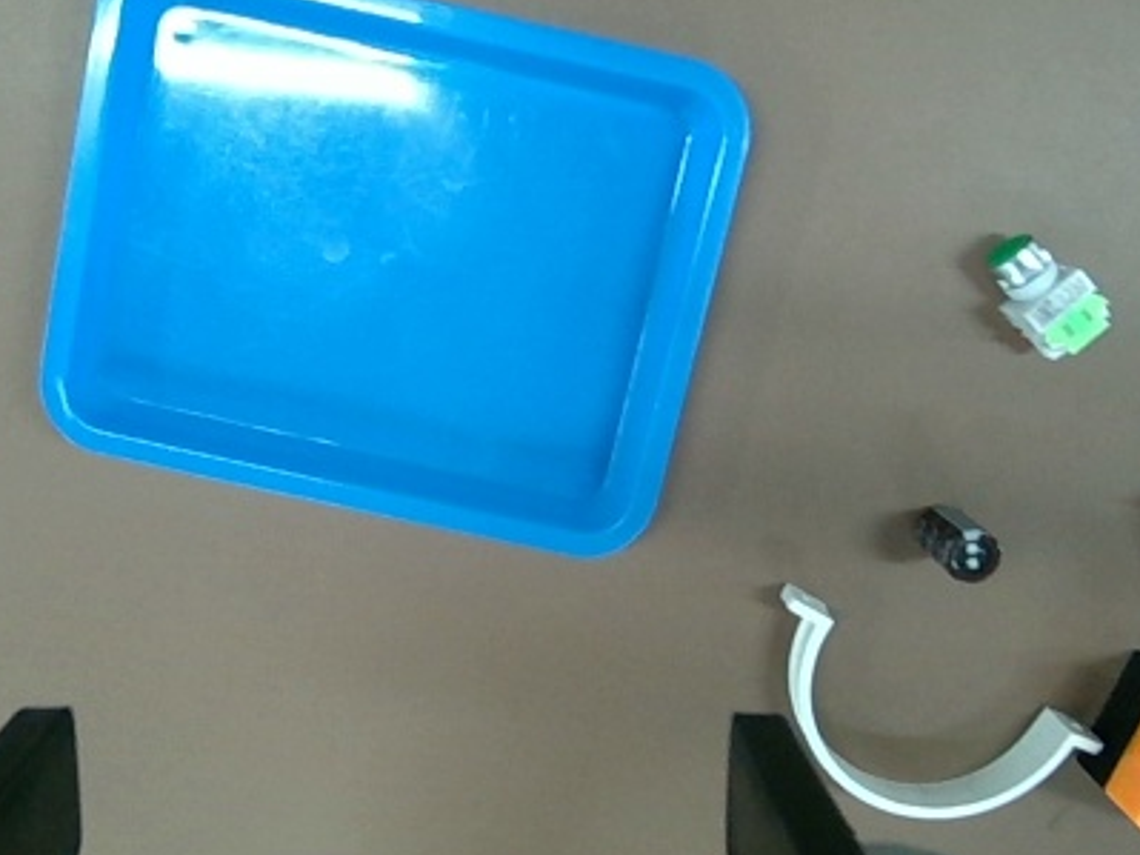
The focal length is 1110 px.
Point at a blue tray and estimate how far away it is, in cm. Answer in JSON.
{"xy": [390, 253], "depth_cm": 59.5}
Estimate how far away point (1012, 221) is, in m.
0.587
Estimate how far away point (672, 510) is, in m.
0.619
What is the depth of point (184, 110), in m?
0.583
